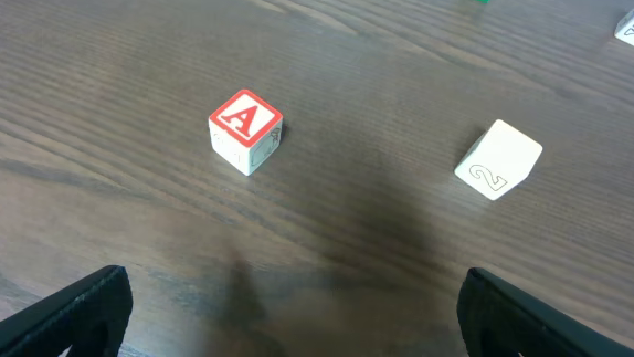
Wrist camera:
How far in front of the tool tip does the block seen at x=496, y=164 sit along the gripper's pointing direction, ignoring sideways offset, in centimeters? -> Around 10.9cm to go.
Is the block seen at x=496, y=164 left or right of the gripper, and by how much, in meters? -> Looks like 0.116m to the right.
